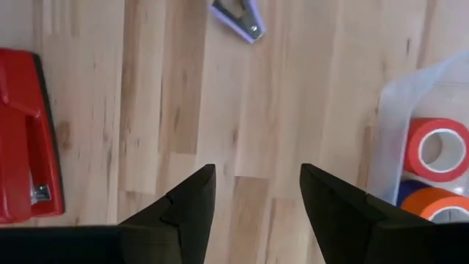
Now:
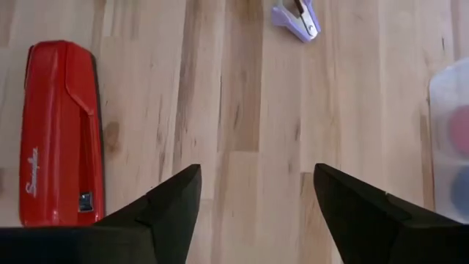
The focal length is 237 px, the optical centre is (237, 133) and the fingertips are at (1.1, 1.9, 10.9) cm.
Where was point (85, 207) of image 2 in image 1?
[43, 196]
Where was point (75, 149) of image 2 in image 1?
[21, 153]
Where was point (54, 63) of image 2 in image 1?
out of view
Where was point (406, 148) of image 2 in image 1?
[345, 156]
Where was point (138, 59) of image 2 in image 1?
[81, 59]
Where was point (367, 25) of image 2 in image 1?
[323, 24]
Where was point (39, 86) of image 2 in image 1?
out of view
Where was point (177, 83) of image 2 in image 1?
[120, 84]
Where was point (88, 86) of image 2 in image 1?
[31, 90]
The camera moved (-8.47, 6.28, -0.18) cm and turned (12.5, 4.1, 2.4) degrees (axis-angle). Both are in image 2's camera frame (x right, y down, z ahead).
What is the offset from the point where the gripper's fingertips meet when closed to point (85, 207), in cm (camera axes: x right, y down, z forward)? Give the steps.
Same point in image 1: (43, 196)
Lens distortion: small
With the camera's turn undone = (43, 196) rotated by (-12.5, -4.1, -2.4) degrees = (-4, 273)
Parallax in x = -4 - 85 = -89 px
Pixels from centre = -4 - 237 = -241 px
Depth = (focal length · move right - pixels from centre · move ahead) / parallax = (237 · (-8.47) - (-241) · (-0.18)) / (-89) = (-2007.39 - 43.38) / (-89) = -2050.77 / (-89) = 23.0 cm
Right of the camera ≈ -15.0 cm
Down from the camera ≈ 7.3 cm
From the fingertips = (right, down, depth) - fingertips = (-15.0, 7.3, 23.0) - (1.1, 1.9, 10.9) = (-16.1, 5.4, 12.1) cm
Is that point where the fingertips would close? no
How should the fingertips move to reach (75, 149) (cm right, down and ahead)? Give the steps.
Same point in image 1: (21, 153)
Lens distortion: small
With the camera's turn undone = (21, 153) rotated by (-12.5, -4.1, -2.4) degrees = (-22, 221)
Parallax in x = -22 - 75 = -97 px
Pixels from centre = -22 - 237 = -259 px
Depth = (focal length · move right - pixels from centre · move ahead) / parallax = (237 · (-8.47) - (-259) · (-0.18)) / (-97) = (-2007.39 - 46.62) / (-97) = -2054.01 / (-97) = 21.2 cm
Right of the camera ≈ -14.7 cm
Down from the camera ≈ 1.5 cm
From the fingertips = (right, down, depth) - fingertips = (-14.7, 1.5, 21.2) - (1.1, 1.9, 10.9) = (-15.8, -0.4, 10.3) cm
Is that point where the fingertips would close? no
